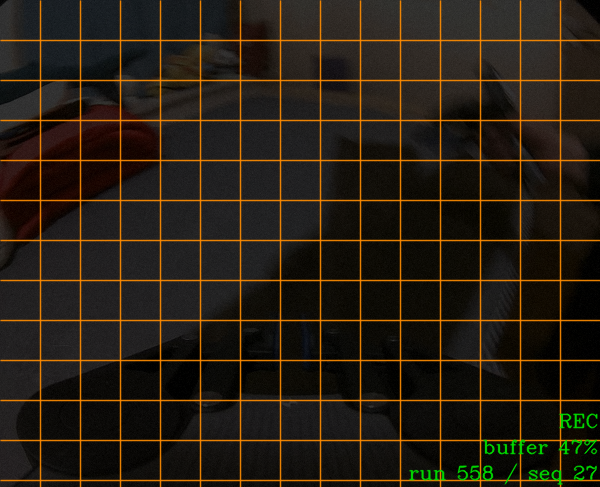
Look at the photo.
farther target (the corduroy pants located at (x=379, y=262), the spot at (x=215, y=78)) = The spot at (x=215, y=78).
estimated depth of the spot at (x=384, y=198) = 51 cm.
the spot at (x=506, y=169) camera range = 31 cm.
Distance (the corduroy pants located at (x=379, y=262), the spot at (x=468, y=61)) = 128 cm.
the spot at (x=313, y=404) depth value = 6 cm.
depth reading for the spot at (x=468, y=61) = 90 cm.
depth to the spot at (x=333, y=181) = 59 cm.
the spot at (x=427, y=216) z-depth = 46 cm.
